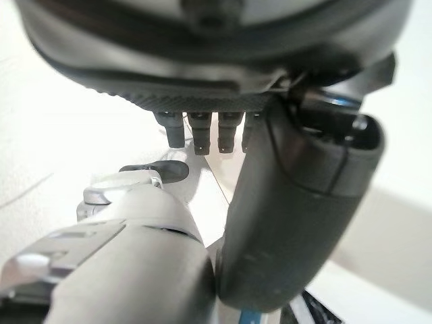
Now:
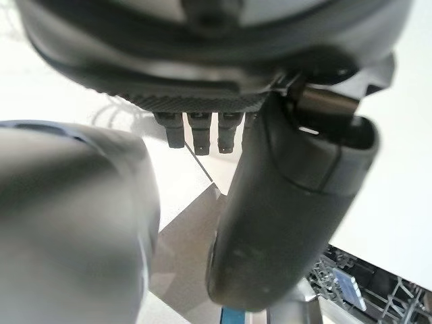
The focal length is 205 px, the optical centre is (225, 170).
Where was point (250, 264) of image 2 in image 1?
on the gripper
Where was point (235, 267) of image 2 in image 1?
on the gripper
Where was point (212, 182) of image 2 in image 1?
hidden
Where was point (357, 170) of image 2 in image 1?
on the gripper
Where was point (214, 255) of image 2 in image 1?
on the gripper
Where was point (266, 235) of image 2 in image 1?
on the gripper
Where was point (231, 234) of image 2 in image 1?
on the gripper
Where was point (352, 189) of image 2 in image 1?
on the gripper
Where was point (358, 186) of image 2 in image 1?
on the gripper
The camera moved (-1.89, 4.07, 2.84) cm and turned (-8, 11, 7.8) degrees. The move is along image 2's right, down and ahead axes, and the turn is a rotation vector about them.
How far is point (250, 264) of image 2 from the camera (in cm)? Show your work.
In image 1: it moves with the camera, so can't triangulate
Depth: about 6.9 cm
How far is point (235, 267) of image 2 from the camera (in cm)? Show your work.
In image 1: it moves with the camera, so can't triangulate
Depth: about 7.3 cm
